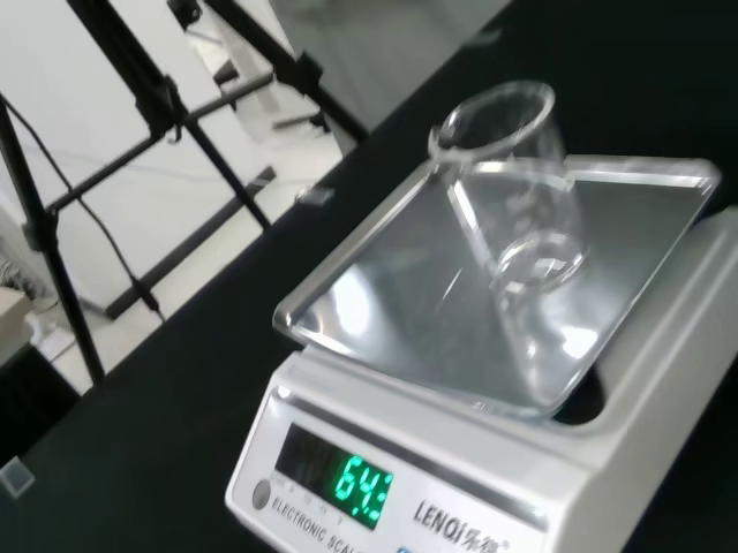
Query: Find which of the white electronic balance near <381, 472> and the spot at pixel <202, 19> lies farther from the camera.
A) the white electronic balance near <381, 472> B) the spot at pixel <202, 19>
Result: B
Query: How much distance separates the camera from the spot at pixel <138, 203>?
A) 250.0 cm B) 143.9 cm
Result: A
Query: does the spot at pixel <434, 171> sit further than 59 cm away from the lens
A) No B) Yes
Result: A
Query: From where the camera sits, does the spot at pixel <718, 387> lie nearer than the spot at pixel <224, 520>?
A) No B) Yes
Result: B
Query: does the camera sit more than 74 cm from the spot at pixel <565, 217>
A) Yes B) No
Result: B
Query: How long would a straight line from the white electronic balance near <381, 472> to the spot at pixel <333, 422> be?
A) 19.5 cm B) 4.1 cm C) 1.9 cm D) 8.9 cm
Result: B
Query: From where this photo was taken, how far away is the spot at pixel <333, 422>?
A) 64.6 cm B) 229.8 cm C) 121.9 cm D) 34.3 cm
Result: D
